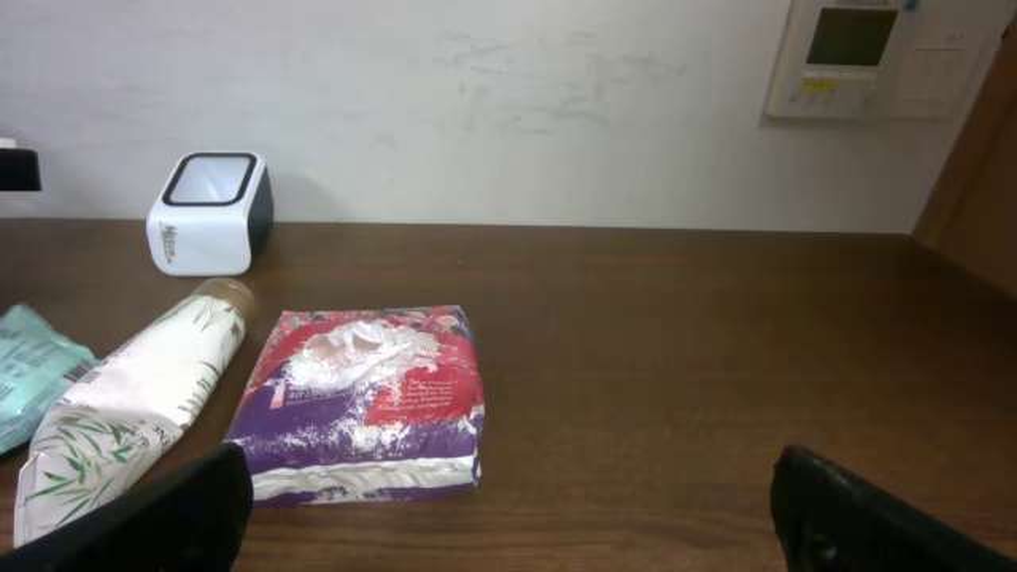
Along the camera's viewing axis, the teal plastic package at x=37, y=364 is 0.31m out.
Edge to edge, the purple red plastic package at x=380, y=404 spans 0.13m.
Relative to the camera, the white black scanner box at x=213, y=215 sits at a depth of 0.47m.
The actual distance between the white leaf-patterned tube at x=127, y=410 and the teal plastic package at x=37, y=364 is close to 0.08m.
